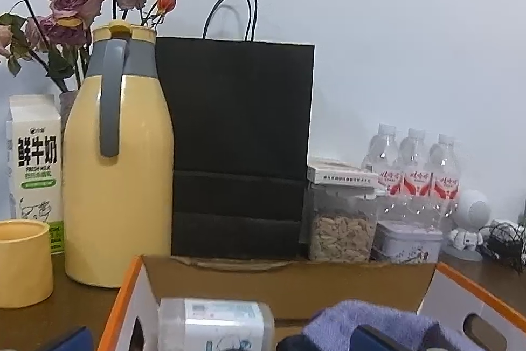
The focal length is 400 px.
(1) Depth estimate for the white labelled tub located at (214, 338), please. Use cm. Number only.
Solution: 27.5
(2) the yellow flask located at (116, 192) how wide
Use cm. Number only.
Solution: 13.3
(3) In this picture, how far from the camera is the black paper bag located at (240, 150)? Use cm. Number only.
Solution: 57.4
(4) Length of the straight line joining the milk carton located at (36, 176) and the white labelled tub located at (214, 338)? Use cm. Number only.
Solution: 38.0
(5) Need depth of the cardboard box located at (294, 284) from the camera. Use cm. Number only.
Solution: 39.7
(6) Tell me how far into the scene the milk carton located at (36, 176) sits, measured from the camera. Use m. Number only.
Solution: 0.516
